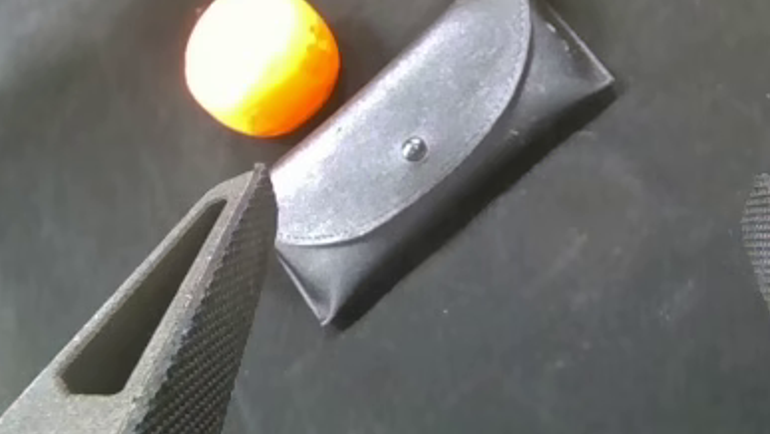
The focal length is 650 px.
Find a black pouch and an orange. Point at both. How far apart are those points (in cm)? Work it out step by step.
Black pouch: at (498, 68), depth ≈ 26.0 cm
Orange: at (259, 62), depth ≈ 30.3 cm
Difference in the image plane ≈ 11.0 cm
Depth difference = 30.3 - 26.0 = 4.3 cm
Distance = sqrt(difference in the image plane^2 + depth difference^2) = sqrt(11.0^2 + 4.3^2) = 11.8 cm
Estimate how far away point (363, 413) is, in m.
0.264
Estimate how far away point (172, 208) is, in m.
0.362
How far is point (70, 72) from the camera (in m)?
0.460
